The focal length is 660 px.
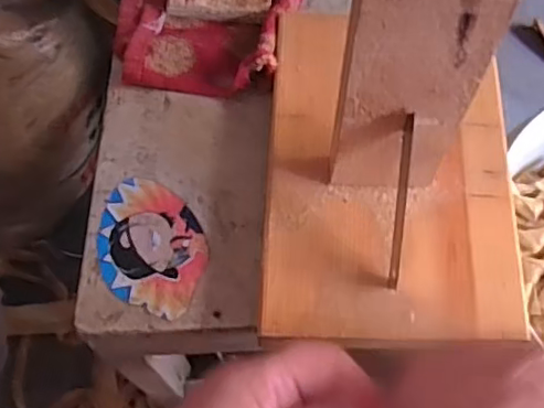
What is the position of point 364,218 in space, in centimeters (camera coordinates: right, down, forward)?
(5.2, 0.7, 36.9)

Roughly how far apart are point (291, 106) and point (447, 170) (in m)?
0.100

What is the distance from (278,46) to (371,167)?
11.3 centimetres

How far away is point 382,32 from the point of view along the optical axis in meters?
0.246

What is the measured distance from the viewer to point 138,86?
0.430m

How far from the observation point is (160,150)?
416mm

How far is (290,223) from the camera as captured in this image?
36.9 centimetres

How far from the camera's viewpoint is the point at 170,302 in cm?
37.8

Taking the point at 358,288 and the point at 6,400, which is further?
the point at 6,400

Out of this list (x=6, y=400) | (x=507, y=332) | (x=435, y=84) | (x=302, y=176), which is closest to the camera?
(x=435, y=84)

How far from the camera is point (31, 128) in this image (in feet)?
2.160

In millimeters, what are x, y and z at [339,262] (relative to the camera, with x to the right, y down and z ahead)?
(37, 31, 361)

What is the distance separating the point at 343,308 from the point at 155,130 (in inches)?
6.55

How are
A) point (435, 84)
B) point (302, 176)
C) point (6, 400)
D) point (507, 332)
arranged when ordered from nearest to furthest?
point (435, 84), point (507, 332), point (302, 176), point (6, 400)

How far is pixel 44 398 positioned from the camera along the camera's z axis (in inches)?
31.25

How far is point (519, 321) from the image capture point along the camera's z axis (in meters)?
0.344

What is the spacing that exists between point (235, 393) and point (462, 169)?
0.192 meters

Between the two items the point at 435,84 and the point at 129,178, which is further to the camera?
the point at 129,178

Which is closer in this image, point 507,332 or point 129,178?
point 507,332

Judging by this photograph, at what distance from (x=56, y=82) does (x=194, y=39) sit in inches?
10.41

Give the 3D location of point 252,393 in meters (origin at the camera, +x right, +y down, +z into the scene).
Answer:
(-0.007, 0.073, 0.267)

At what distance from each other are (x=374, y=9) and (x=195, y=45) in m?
0.219

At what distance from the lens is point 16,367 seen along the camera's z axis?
77.9 cm
